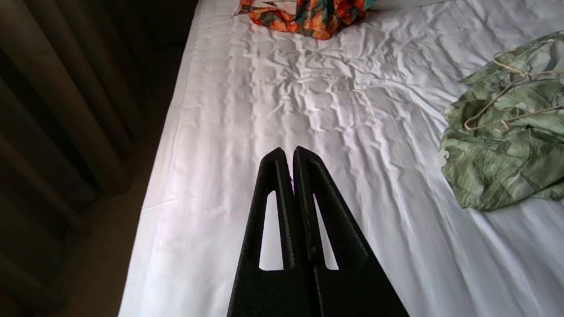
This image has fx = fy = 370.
camera-to-point at (216,139) distance:
794 millimetres
sensor-to-point at (179,213) distance:
650 millimetres
the point at (469,166) camera depth:
627 millimetres
foreground pick, the point at (520,71) vs the point at (132,82):
The point at (520,71)
the point at (102,77) vs the point at (136,145) farther:
The point at (136,145)
